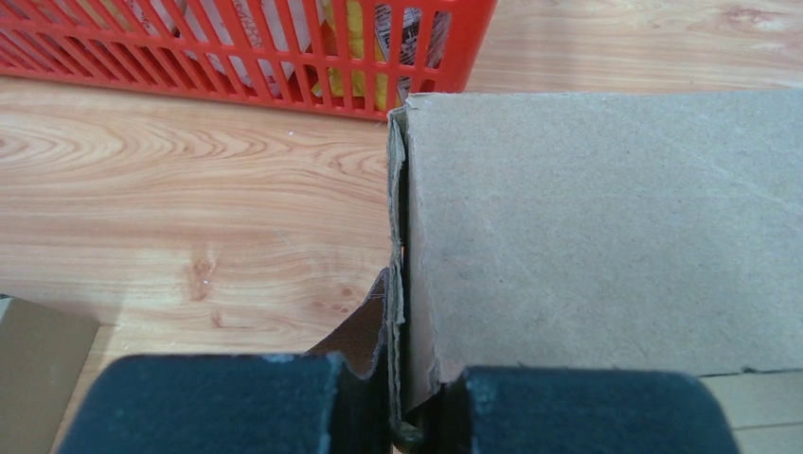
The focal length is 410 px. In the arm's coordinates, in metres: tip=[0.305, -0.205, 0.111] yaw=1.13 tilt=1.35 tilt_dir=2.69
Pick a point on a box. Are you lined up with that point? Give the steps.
Box: at (45, 335)
Spot straight below the gripper: (400, 337)
Error right in the picture ~ -0.177 m
Error up in the picture ~ -0.009 m
Picture right, in the arm's axes = (cos(yaw), sin(yaw)) = (cos(1.13), sin(1.13)) = (0.427, 0.904)
Picture up, in the arm's axes = (-sin(yaw), cos(yaw)) = (-0.904, 0.427)
Move = error right * picture right + error up * picture up = -0.177 * (0.427, 0.904) + (-0.009) * (-0.904, 0.427) = (-0.067, -0.164) m
New position = tip + move = (0.305, -0.205) + (-0.067, -0.164) = (0.238, -0.369) m
Distance to move = sqrt((-0.067)**2 + (-0.164)**2) = 0.177 m
Lined up (within 0.02 m)? 0.177 >= 0.02, so no
